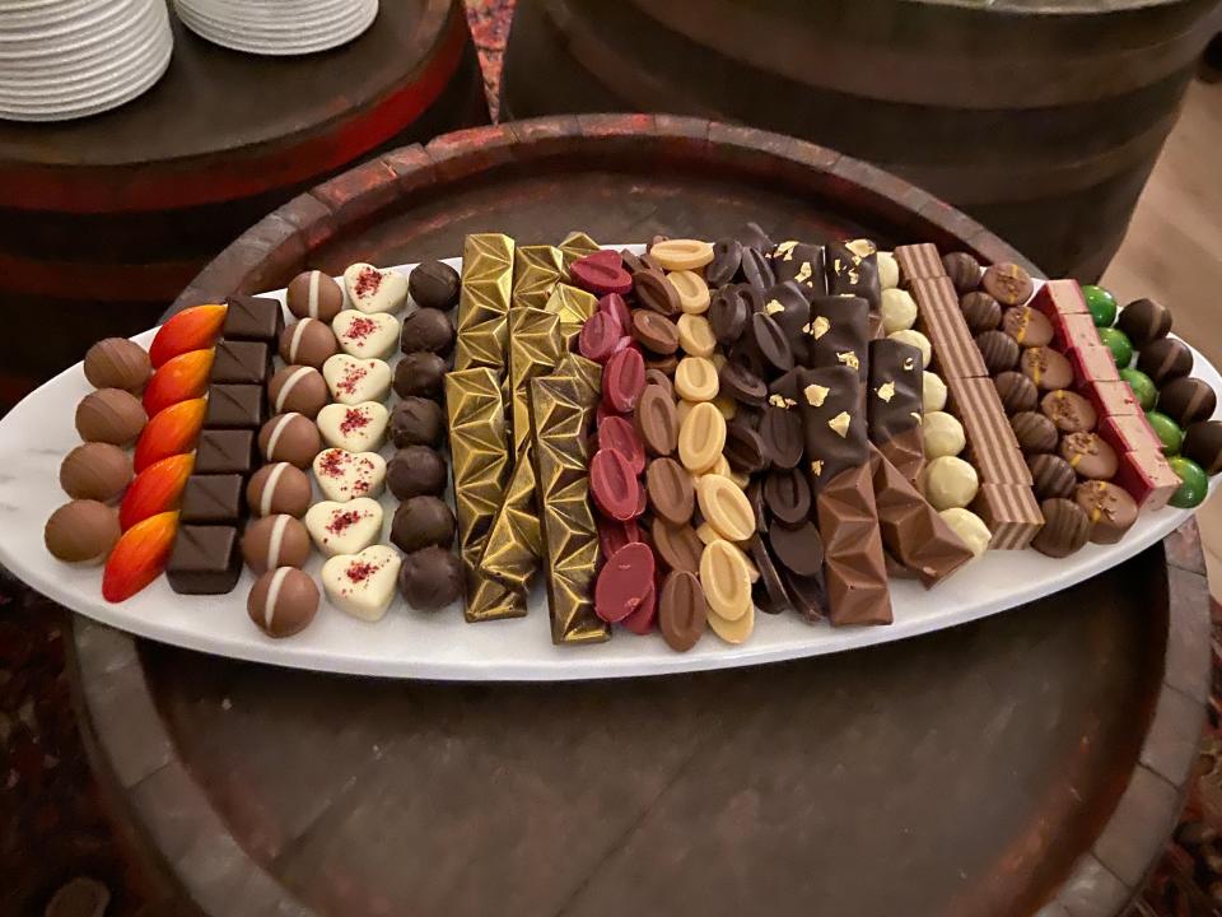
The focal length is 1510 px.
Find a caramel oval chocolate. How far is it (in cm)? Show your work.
Location: (726, 580)
Endpoints: (716, 541), (735, 619)
Size in the image = sqrt((735 - 716)^2 + (619 - 541)^2) = 80 px
Actual size ≈ 3.1 cm
Depth = focal length * actual size / size in the image = 1510 * 3.1 / 80 = 58.5 cm
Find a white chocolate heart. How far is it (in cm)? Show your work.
Location: (363, 581)
Endpoints: (327, 597), (401, 561)
Size in the image = sqrt((401 - 327)^2 + (597 - 561)^2) = 82 px
Actual size ≈ 3.2 cm
Depth = focal length * actual size / size in the image = 1510 * 3.2 / 82 = 58.9 cm
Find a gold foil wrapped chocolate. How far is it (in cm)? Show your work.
Location: (567, 496)
Endpoints: (561, 363), (574, 641)
Size in the image = sqrt((574 - 561)^2 + (641 - 363)^2) = 278 px
Actual size ≈ 11.1 cm
Depth = focal length * actual size / size in the image = 1510 * 11.1 / 278 = 60.3 cm
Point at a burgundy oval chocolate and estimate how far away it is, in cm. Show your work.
Location: (624, 582)
Endpoints: (605, 620), (644, 544)
Size in the image = sqrt((644 - 605)^2 + (620 - 544)^2) = 85 px
Actual size ≈ 3.3 cm
Depth = focal length * actual size / size in the image = 1510 * 3.3 / 85 = 58.6 cm
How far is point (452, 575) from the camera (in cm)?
58.4
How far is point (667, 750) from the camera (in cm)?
58.6
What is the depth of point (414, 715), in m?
0.586
